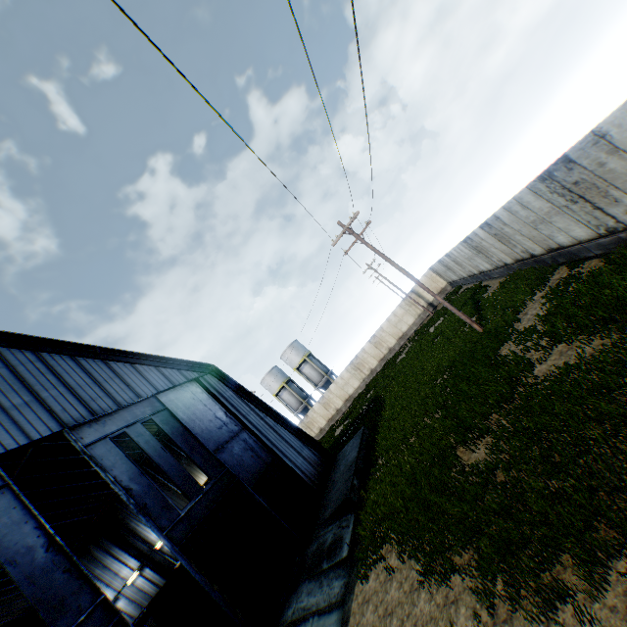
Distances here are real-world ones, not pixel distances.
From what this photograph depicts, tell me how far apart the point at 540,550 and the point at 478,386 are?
6.84 m

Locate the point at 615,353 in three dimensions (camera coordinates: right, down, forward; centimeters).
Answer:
(687, 90, 712)

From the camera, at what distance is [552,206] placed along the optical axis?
1085 centimetres

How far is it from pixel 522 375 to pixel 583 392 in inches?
103

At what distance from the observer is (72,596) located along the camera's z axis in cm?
848

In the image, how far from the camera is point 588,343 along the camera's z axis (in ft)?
27.8

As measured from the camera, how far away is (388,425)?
17875mm

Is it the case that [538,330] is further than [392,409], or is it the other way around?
[392,409]

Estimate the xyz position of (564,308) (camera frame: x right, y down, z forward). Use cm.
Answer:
(830, -18, 1035)

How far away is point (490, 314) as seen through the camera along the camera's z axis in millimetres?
16406

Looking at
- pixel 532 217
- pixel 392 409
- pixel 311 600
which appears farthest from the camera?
pixel 392 409

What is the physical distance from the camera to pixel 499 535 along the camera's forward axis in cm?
633

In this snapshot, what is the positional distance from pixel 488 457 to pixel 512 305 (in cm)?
938

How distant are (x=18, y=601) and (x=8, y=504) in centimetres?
2839

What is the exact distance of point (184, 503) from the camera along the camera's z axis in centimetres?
2447

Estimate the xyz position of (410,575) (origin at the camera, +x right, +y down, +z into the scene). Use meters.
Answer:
(2.51, 6.74, 8.06)

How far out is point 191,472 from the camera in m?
23.9

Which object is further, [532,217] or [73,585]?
[532,217]

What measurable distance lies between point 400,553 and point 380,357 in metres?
32.8

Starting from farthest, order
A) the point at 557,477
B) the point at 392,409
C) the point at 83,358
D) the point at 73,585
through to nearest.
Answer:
the point at 392,409, the point at 83,358, the point at 73,585, the point at 557,477

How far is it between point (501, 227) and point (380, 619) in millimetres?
15623

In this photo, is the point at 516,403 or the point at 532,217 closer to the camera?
the point at 516,403

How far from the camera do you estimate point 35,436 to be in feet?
37.1
